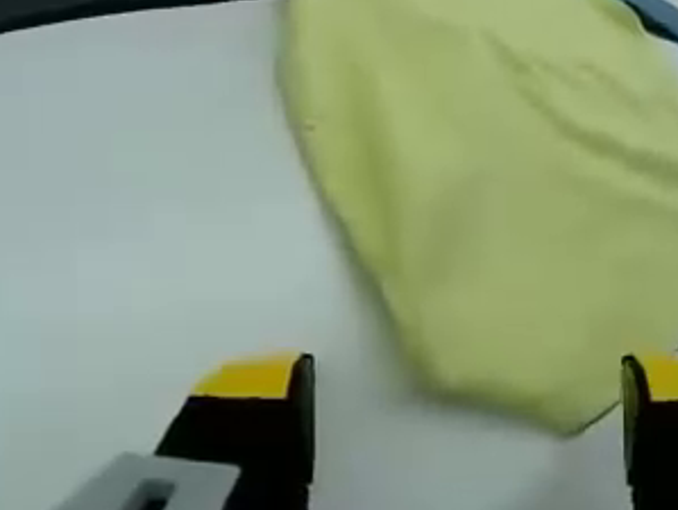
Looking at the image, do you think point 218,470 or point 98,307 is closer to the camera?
point 218,470

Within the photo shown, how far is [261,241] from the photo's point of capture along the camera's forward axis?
0.152m

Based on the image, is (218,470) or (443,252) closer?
(218,470)

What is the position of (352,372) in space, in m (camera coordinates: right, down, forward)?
(0.003, 0.035, 0.140)

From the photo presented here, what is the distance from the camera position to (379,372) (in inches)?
5.59

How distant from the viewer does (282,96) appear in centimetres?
18.3

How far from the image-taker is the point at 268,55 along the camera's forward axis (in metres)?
0.192

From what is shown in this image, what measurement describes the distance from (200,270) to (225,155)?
0.045 meters

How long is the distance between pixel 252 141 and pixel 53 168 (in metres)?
0.075

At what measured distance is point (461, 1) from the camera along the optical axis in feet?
0.831

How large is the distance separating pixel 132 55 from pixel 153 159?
0.054 metres

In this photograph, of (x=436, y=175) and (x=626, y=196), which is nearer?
(x=436, y=175)

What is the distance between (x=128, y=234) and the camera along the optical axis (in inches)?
5.50

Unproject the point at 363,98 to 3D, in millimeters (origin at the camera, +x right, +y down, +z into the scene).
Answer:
(9, -64, 190)

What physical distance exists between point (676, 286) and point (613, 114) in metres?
0.115

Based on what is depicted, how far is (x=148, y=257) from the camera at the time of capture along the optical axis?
139 mm

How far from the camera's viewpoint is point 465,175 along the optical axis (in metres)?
0.186

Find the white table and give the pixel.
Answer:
[10, 239]
